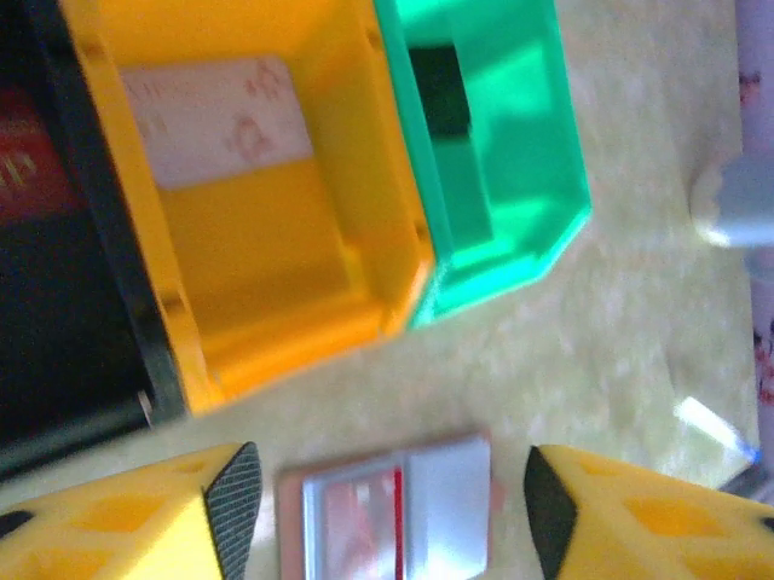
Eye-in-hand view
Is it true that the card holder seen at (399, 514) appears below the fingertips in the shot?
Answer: Yes.
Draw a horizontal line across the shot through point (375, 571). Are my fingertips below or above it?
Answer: Above.
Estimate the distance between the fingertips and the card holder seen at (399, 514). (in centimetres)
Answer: About 23.7 centimetres.
